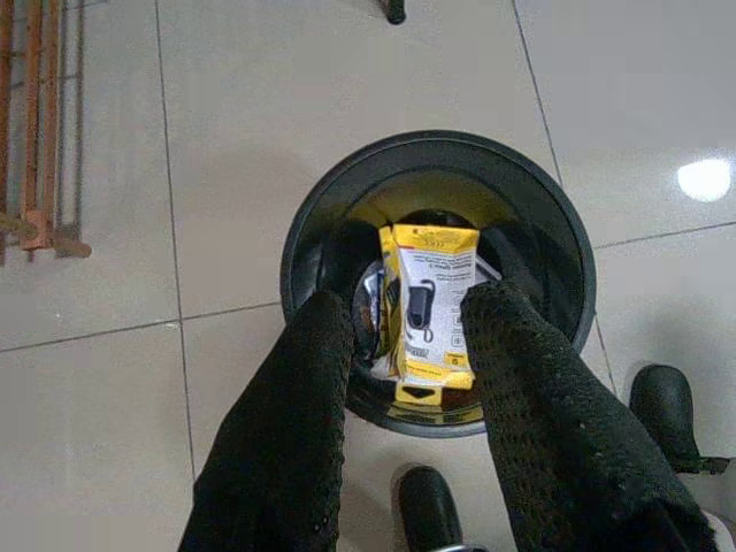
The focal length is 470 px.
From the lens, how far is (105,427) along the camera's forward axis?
623mm

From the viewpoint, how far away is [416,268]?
1.738 feet

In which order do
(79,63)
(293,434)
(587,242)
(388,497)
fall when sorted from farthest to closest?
1. (79,63)
2. (388,497)
3. (587,242)
4. (293,434)

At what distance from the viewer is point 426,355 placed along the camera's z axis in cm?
51.0

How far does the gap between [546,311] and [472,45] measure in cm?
43.2

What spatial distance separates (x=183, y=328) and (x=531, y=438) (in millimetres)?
635

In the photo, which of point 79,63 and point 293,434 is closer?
point 293,434

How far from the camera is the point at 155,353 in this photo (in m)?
0.633

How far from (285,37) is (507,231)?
461 mm

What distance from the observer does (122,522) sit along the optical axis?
598mm

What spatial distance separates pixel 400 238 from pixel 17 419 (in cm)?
58.0

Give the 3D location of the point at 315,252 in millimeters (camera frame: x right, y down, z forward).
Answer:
(-52, -22, 435)

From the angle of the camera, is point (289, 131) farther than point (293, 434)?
Yes

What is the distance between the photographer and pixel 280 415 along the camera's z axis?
0.216ft

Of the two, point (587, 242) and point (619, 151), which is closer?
point (587, 242)

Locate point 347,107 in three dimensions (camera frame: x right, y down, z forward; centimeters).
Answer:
(-3.5, -24.2, 67.2)

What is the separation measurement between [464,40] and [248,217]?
406 millimetres

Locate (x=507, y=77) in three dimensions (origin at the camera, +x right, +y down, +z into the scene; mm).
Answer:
(199, -291, 684)

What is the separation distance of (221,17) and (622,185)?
2.106ft

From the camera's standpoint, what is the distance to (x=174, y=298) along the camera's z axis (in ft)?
2.115

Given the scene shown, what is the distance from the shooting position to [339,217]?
451 millimetres

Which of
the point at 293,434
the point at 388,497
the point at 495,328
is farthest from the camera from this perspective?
the point at 388,497

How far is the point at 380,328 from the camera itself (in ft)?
1.761
